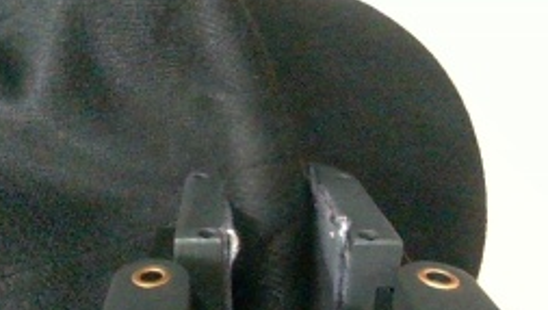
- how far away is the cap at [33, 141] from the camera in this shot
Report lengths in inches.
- Around 4.9 inches.
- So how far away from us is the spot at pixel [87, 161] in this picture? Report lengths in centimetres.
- 12.4 centimetres, roughly.
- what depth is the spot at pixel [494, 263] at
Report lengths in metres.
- Roughly 0.301 metres from the viewpoint.
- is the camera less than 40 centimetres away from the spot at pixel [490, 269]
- yes
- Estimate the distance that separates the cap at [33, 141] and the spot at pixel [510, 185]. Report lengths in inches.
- Just about 11.3 inches.
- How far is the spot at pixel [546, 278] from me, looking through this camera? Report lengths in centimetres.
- It's 29.6 centimetres away.
